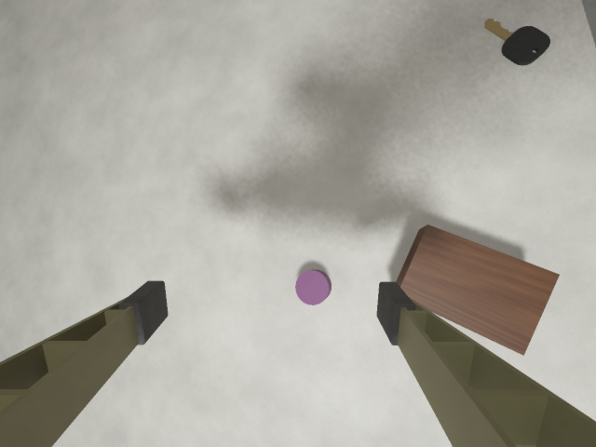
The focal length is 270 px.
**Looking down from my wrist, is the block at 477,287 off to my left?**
No.

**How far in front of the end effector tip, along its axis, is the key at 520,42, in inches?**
About 4.6 in.

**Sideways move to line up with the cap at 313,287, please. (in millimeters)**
Right: 24 mm.

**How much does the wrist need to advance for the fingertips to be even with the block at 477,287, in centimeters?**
About 4.1 cm.

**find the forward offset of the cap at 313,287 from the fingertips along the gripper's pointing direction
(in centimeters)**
About 8.5 cm.

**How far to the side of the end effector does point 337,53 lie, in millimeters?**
Right: 49 mm.

